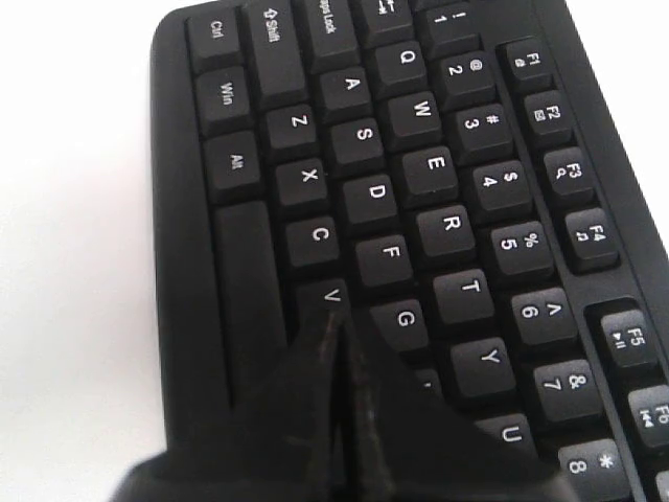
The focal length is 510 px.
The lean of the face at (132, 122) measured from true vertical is 90 deg.
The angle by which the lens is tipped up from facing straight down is 15 deg.
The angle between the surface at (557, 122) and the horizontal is 4 deg.
